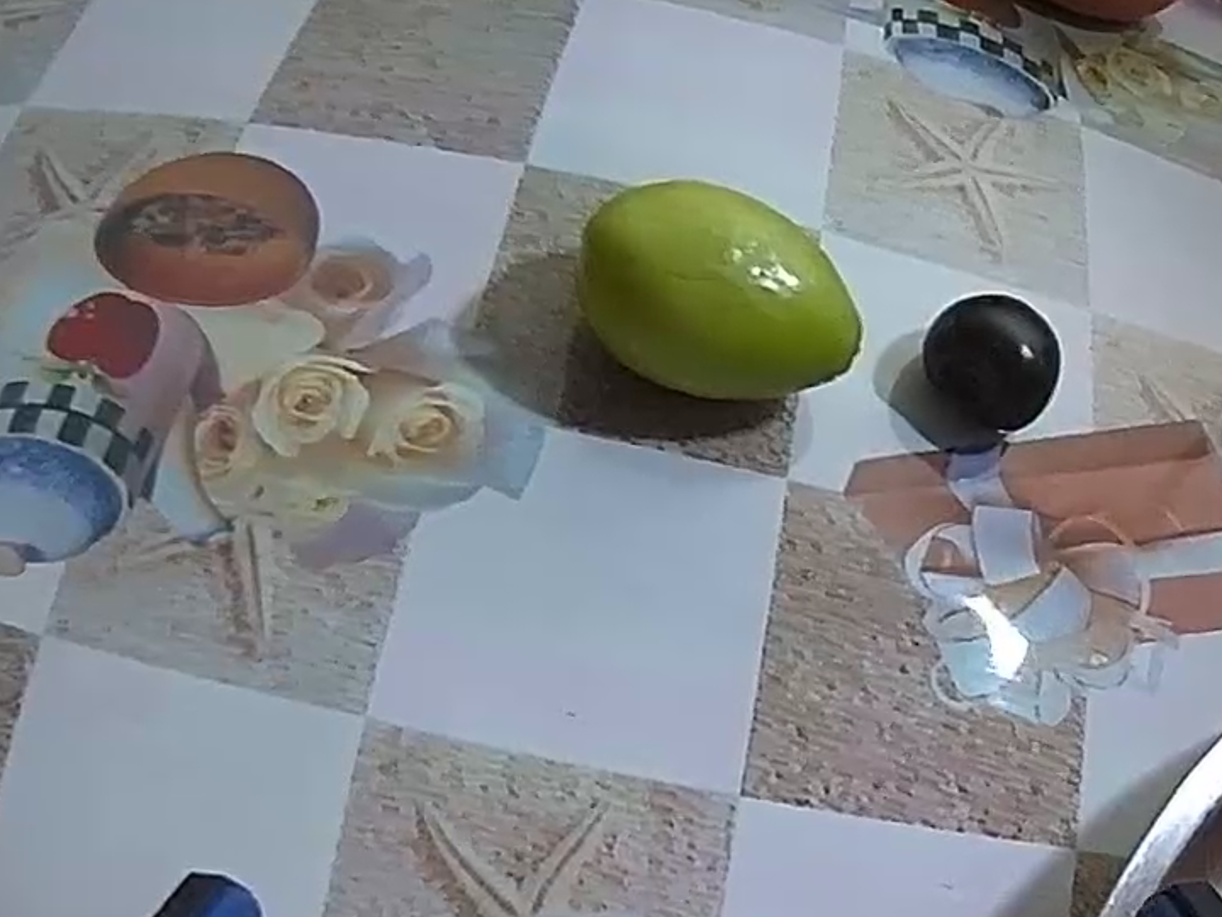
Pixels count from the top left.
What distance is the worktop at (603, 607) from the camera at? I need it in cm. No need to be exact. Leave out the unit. 19
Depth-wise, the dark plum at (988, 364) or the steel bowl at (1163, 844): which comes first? steel bowl
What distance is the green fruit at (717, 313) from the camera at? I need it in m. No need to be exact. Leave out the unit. 0.18
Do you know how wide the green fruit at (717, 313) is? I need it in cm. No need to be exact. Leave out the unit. 5
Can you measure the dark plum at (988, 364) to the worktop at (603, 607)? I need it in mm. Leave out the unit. 89
